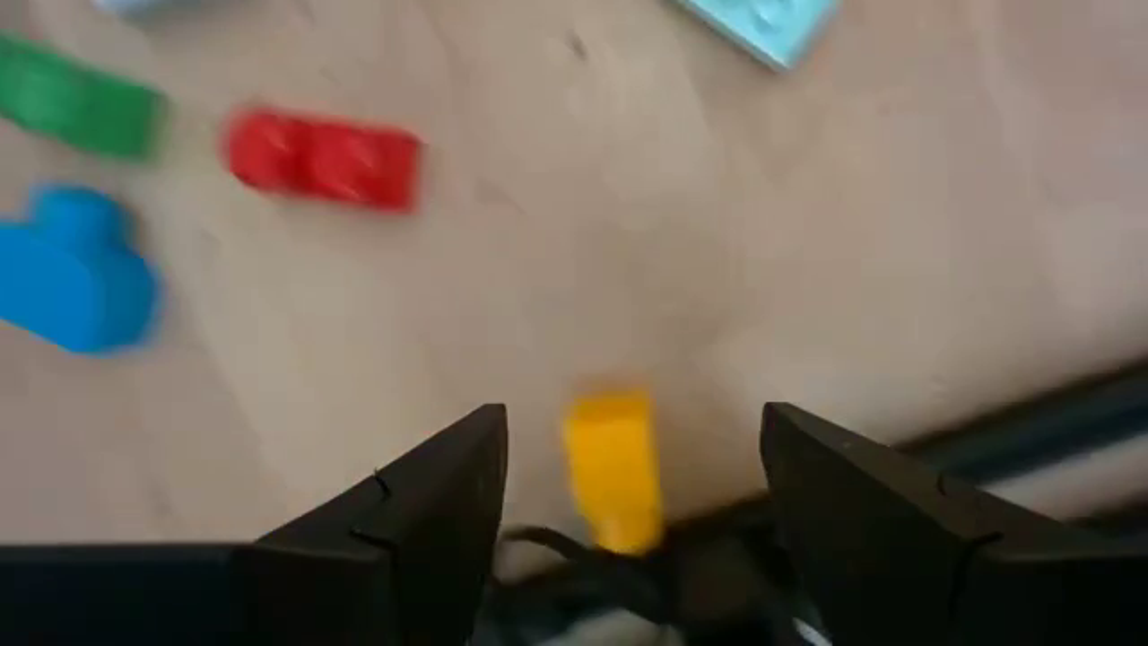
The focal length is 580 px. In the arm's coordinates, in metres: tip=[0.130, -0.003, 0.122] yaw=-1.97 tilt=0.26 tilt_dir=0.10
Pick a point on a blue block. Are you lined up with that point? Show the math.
Blue block: pixel (78, 280)
Spot straight below the gripper: (643, 330)
Error right in the picture ≈ -0.222 m
Error up in the picture ≈ 0.020 m
Picture right, in the arm's axes = (cos(yaw), sin(yaw)) = (cos(-1.97), sin(-1.97)) = (-0.389, -0.921)
Picture up, in the arm's axes = (-sin(yaw), cos(yaw)) = (0.921, -0.389)
Move = error right × picture right + error up × picture up = -0.222 × (-0.389, -0.921) + 0.020 × (0.921, -0.389) = (0.105, 0.197) m
Goal = tip + move = (0.130, -0.003) + (0.105, 0.197) = (0.235, 0.194) m
Length of the move = √(0.105² + 0.197²) = 0.223 m
Lined up (within 0.02 m)? 0.223 ≥ 0.02, so no
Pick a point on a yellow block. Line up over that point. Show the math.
Yellow block: pixel (612, 456)
Spot straight below the gripper: (643, 330)
Error right in the picture ≈ -0.010 m
Error up in the picture ≈ -0.043 m
Picture right, in the arm's axes = (cos(yaw), sin(yaw)) = (cos(-1.97), sin(-1.97)) = (-0.389, -0.921)
Picture up, in the arm's axes = (-sin(yaw), cos(yaw)) = (0.921, -0.389)
Move = error right × picture right + error up × picture up = -0.010 × (-0.389, -0.921) + (-0.043) × (0.921, -0.389) = (-0.036, 0.026) m
Goal = tip + move = (0.130, -0.003) + (-0.036, 0.026) = (0.094, 0.023) m
Length of the move = √((-0.036)² + 0.026²) = 0.044 m
Lined up before the move (within 0.02 m)? 0.044 ≥ 0.02, so no
